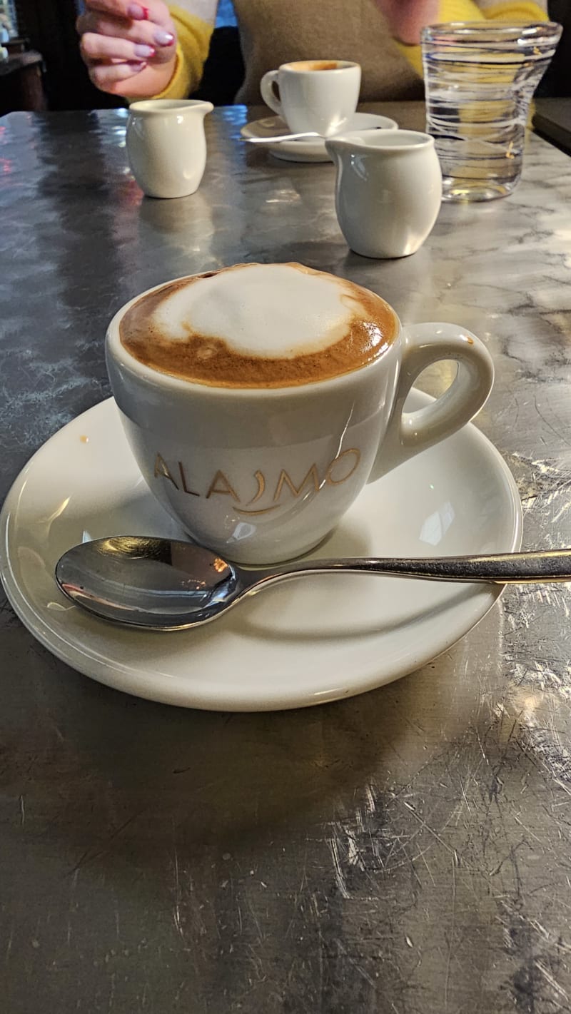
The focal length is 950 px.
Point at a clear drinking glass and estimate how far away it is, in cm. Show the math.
Pixel: (482, 100)
Edge pixels: (467, 200), (494, 23)
Apparent size = √((494 − 467)² + (200 − 23)²) = 179 px
True size ≈ 10.0 cm
Distance = focal length × true size / apparent size = 950 × 10.0 / 179 = 53.1 cm
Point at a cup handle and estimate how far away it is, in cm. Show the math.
Pixel: (446, 404)
Edge pixels: (371, 482), (469, 332)
Apparent size = √((469 − 371)² + (482 − 332)²) = 179 px
True size ≈ 4.9 cm
Distance = focal length × true size / apparent size = 950 × 4.9 / 179 = 26.0 cm
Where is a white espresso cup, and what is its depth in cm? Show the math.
Pixel: (292, 407)
Edge pixels: (122, 414), (490, 380)
Apparent size = √((490 − 122)² + (414 − 380)²) = 370 px
True size ≈ 9.4 cm
Distance = focal length × true size / apparent size = 950 × 9.4 / 370 = 24.1 cm
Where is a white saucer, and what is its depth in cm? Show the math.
Pixel: (310, 143)
Edge pixels: (243, 135), (397, 127)
Apparent size = √((397 − 243)² + (135 − 127)²) = 154 px
True size ≈ 9.9 cm
Distance = focal length × true size / apparent size = 950 × 9.9 / 154 = 61.1 cm
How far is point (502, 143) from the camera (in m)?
0.54
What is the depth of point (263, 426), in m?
0.23
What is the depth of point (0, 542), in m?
0.25
